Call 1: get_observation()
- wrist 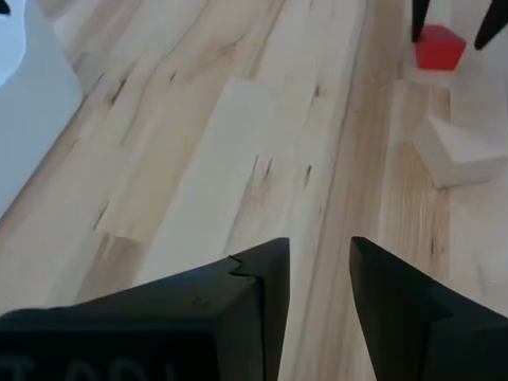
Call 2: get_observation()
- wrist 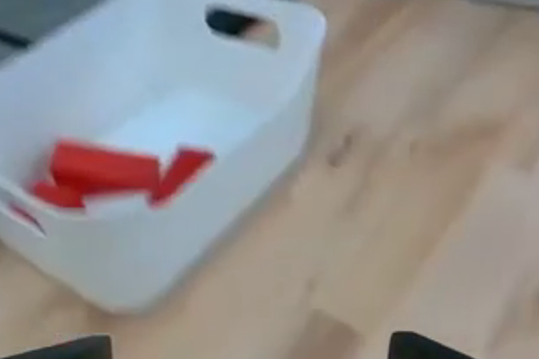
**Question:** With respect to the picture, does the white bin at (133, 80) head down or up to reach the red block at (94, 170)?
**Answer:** down

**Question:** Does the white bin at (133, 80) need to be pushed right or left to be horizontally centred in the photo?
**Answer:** right

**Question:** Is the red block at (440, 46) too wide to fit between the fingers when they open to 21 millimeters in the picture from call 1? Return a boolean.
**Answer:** true

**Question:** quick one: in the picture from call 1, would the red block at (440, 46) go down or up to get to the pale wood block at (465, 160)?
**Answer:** down

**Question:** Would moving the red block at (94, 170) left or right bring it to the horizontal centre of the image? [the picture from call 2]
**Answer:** right

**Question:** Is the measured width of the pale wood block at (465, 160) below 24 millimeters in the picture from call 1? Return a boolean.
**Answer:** false

